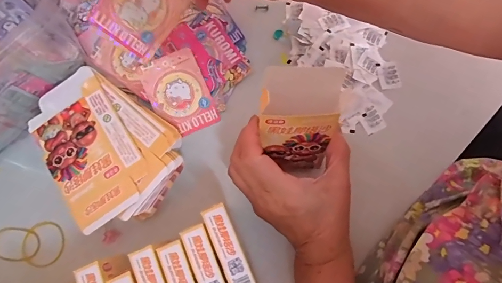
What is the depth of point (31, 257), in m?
0.334
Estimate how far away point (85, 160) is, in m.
0.311
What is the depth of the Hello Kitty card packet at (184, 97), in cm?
35.4
